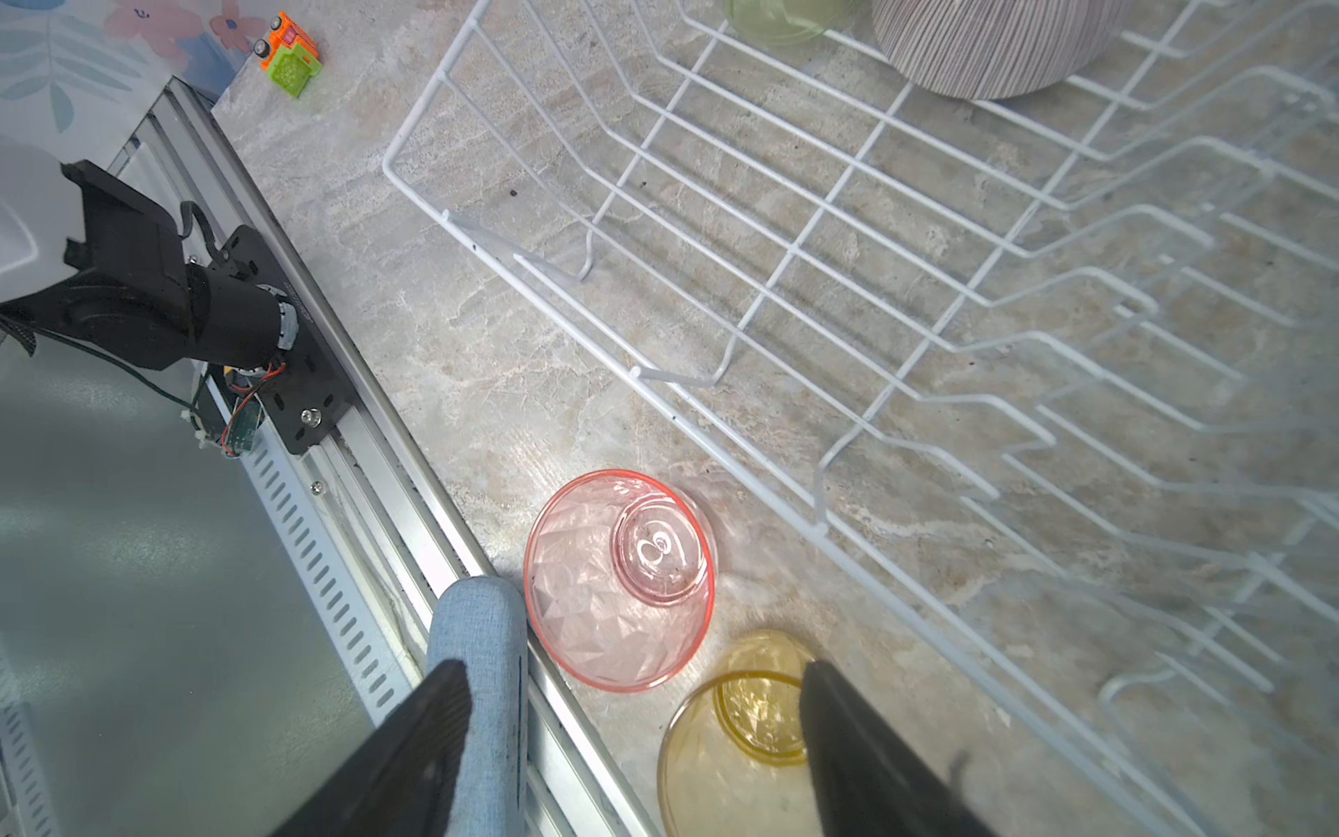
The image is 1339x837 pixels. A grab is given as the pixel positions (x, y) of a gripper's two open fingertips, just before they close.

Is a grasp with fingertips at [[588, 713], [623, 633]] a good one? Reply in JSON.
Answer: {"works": true}

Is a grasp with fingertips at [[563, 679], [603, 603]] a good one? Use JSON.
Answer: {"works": true}

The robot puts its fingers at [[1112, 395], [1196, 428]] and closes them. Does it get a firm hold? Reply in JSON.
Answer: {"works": false, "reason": "slips"}

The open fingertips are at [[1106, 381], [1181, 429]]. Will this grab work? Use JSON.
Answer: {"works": false, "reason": "slips"}

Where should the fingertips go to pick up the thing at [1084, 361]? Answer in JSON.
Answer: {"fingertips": [[1119, 435], [1167, 373]]}

